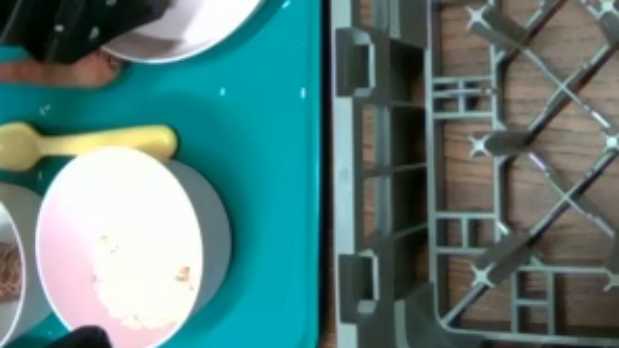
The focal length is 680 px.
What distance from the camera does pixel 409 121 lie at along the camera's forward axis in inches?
13.60

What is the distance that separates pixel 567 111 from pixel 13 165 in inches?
14.64

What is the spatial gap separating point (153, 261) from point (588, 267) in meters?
0.261

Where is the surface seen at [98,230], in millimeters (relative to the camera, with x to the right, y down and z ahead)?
(-127, 34, 455)

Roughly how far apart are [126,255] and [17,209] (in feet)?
0.247

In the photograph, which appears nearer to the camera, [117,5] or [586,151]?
[586,151]

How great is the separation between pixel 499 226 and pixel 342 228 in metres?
0.100

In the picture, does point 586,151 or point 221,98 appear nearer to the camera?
point 586,151

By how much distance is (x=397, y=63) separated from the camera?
0.329 meters

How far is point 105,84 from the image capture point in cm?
47.8

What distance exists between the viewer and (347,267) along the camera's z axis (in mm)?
289

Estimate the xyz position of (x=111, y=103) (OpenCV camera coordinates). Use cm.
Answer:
(-12.7, -4.8, 47.6)

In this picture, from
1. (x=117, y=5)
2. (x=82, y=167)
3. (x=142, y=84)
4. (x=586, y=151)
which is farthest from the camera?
(x=142, y=84)

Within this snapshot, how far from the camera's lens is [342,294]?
0.291m

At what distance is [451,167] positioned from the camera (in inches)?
14.16

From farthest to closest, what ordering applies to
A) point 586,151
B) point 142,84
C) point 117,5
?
point 142,84 → point 117,5 → point 586,151

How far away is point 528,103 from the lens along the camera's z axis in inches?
13.29

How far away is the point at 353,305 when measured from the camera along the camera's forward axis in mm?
290

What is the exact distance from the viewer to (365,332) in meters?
0.294

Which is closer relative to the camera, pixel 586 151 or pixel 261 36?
pixel 586 151

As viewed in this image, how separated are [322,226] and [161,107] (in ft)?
0.448

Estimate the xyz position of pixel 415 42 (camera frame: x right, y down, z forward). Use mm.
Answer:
(55, -68, 342)

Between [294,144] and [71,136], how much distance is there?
0.163 metres
